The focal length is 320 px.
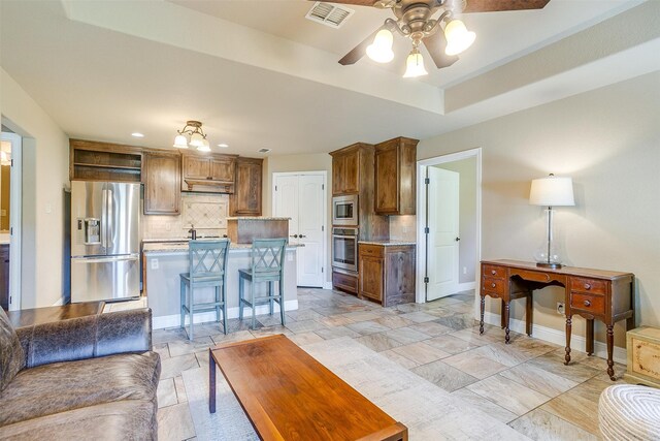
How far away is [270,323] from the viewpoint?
378cm

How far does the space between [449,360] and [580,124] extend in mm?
2538

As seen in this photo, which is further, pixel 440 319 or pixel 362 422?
pixel 440 319

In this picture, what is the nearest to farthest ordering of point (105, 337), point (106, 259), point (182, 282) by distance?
point (105, 337), point (182, 282), point (106, 259)

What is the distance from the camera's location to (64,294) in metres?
4.67

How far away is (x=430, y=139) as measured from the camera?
4.68 metres

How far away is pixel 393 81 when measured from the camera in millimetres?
3338

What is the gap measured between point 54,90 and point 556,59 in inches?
178

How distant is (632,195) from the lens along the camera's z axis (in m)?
2.72

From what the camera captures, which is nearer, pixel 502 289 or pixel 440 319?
pixel 502 289

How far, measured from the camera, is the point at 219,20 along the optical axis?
241 centimetres

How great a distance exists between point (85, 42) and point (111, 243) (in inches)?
130

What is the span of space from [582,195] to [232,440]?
351 cm

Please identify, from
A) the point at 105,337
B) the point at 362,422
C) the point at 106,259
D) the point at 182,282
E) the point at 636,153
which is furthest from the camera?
the point at 106,259

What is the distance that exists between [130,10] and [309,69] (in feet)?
4.35

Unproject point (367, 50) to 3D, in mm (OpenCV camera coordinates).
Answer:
(211, -954, 1801)

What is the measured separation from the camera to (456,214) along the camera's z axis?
5.34 metres

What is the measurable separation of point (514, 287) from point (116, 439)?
3.38m

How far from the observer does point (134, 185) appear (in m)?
4.89

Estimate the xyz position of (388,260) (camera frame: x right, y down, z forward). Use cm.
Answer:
(85, 59, 467)

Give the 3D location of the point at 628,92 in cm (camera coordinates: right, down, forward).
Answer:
(256, -109, 275)

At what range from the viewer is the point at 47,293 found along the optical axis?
12.8ft

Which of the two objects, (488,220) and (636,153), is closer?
(636,153)
